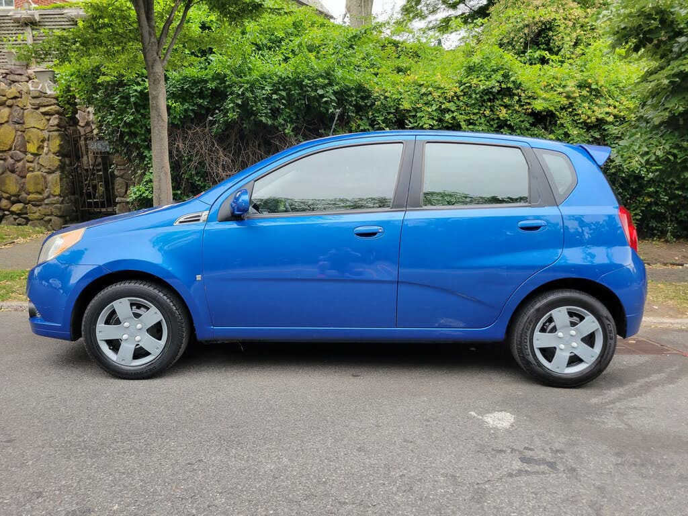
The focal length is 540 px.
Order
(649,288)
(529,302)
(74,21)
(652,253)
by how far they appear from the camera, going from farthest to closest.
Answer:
(74,21) > (652,253) > (649,288) > (529,302)

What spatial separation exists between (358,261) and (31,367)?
8.91ft

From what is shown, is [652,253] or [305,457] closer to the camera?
[305,457]

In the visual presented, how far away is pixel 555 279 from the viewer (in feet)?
12.6

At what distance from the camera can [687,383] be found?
13.5 ft

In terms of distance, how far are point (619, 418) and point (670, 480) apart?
0.74m

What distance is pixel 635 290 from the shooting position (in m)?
3.84

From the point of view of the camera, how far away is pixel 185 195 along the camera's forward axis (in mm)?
9602

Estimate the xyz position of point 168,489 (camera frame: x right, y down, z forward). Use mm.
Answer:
(-841, 1107, 2588)

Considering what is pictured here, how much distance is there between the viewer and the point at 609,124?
358 inches

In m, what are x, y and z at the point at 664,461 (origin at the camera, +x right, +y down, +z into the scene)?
(1.72, 1.09, 2.91)

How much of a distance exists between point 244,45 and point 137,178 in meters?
3.04

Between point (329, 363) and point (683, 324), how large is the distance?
391 cm

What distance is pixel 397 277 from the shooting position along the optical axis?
3.86 meters

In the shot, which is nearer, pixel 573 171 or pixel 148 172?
pixel 573 171

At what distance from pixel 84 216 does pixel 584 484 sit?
37.8 ft

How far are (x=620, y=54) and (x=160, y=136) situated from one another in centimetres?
588

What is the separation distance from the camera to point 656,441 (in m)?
3.15

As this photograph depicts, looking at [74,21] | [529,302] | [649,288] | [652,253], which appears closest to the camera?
[529,302]

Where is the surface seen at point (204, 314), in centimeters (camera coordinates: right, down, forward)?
(-102, 42, 396)

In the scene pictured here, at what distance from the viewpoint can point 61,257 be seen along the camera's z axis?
397cm

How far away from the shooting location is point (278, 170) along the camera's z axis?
4.05 metres

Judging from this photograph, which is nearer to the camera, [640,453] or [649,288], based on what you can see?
[640,453]
